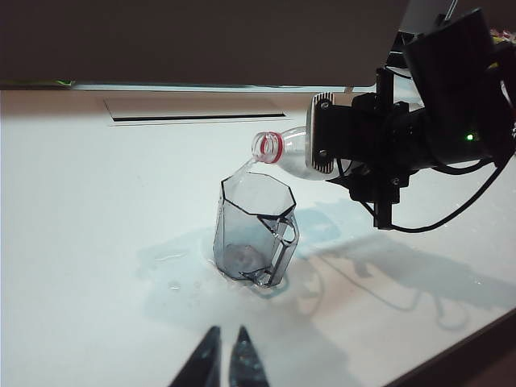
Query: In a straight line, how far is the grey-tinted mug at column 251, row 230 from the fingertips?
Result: It's 0.267 m.
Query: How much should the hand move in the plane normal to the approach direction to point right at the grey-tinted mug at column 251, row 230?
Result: Move 0.006 m left and 0.127 m down.
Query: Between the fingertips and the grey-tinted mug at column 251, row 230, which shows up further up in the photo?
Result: The grey-tinted mug at column 251, row 230 is further up in the photo.
